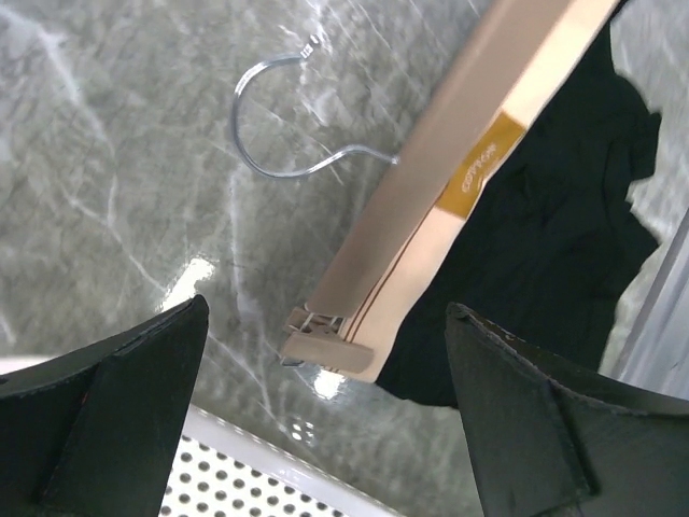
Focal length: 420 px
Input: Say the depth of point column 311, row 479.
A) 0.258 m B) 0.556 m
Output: A
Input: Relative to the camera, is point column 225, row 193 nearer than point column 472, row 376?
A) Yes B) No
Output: B
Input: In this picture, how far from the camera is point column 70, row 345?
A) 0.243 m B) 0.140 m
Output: A
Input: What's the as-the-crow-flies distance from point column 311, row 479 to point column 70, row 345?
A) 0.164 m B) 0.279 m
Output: A
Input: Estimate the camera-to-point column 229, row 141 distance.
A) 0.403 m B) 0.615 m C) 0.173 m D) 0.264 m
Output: D
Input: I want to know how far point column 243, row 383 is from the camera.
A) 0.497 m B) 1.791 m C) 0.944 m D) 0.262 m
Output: D
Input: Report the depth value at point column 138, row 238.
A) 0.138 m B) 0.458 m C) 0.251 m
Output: C
